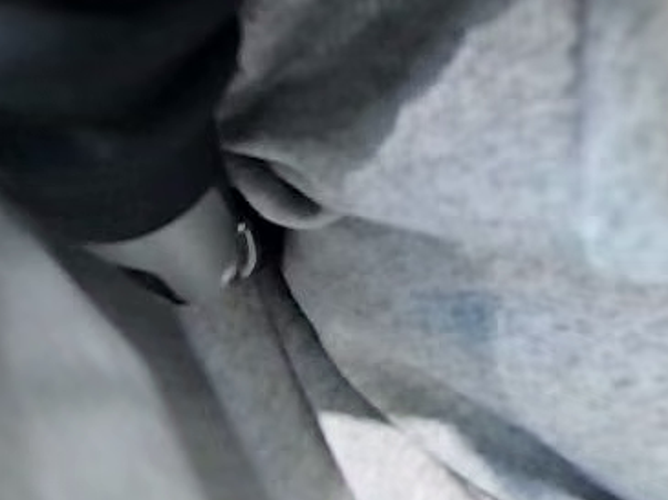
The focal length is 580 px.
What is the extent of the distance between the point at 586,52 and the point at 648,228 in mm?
23

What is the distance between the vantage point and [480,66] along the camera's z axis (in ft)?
0.235

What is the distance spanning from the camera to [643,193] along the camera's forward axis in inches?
2.80

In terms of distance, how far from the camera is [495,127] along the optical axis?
7.4 centimetres

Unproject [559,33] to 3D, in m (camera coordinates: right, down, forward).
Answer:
(0.028, -0.027, 0.069)

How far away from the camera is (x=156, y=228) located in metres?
0.073

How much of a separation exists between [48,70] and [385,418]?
0.068m

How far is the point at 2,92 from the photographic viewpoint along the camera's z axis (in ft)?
0.173

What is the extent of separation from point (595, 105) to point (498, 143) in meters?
0.013

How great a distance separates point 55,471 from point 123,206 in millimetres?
50

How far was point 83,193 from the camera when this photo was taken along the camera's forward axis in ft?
0.221

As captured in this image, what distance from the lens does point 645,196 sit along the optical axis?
7.1 cm

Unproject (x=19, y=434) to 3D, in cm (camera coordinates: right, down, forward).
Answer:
(-4.8, 2.8, 9.3)

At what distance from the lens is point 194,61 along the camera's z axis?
0.204 feet

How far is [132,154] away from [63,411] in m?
0.054

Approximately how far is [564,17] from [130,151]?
54 millimetres

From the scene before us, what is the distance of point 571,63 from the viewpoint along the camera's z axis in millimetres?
70

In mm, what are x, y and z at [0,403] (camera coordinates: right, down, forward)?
(-51, 23, 93)
